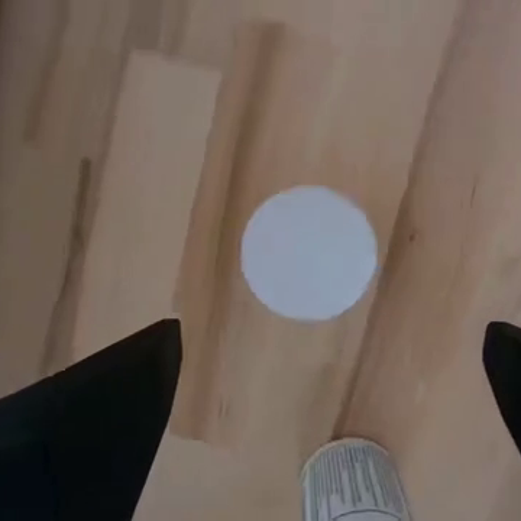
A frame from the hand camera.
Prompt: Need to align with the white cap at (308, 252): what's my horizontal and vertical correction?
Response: Left 0.3 inches; up 0.3 inches

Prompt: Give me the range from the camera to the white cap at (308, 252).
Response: Approx. 6.1 inches

